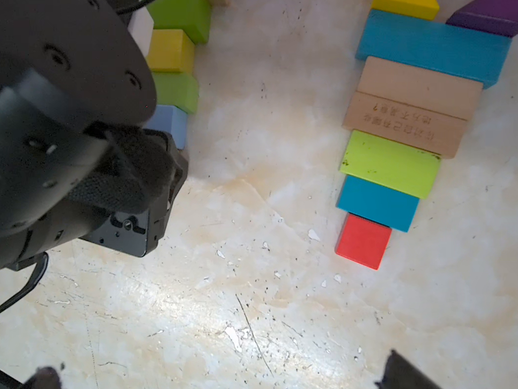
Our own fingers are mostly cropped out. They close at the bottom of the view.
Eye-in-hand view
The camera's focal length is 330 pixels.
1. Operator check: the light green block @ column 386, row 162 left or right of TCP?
right
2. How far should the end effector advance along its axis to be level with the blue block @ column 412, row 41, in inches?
7.4 in
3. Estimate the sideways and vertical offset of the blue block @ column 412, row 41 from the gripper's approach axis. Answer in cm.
12.9 cm to the right, then 7.4 cm up
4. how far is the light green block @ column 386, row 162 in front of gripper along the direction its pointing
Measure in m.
0.157 m
